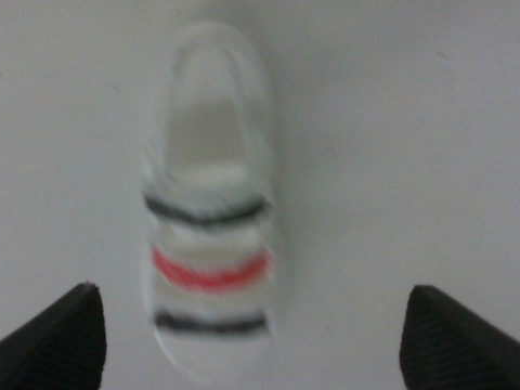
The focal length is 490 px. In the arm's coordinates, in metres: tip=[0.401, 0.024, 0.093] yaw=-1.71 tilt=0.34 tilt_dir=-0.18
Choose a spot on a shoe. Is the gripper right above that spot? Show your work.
Shoe: at (211, 328)
Where the gripper would land: (237, 278)
Error right in the picture ≈ -0.011 m
Error up in the picture ≈ -0.019 m
Picture right, in the arm's axes = (cos(yaw), sin(yaw)) = (cos(-1.71), sin(-1.71)) = (-0.139, -0.990)
Picture up, in the arm's axes = (-sin(yaw), cos(yaw)) = (0.990, -0.139)
Move = error right · picture right + error up · picture up = -0.011 · (-0.139, -0.990) + (-0.019) · (0.990, -0.139) = (-0.017, 0.014) m
Goal = tip + move = (0.401, 0.024) + (-0.017, 0.014) = (0.384, 0.038) m
Length of the move = √((-0.017)² + 0.014²) = 0.022 m
Lined up (within 0.02 m)? 0.022 ≥ 0.02, so no
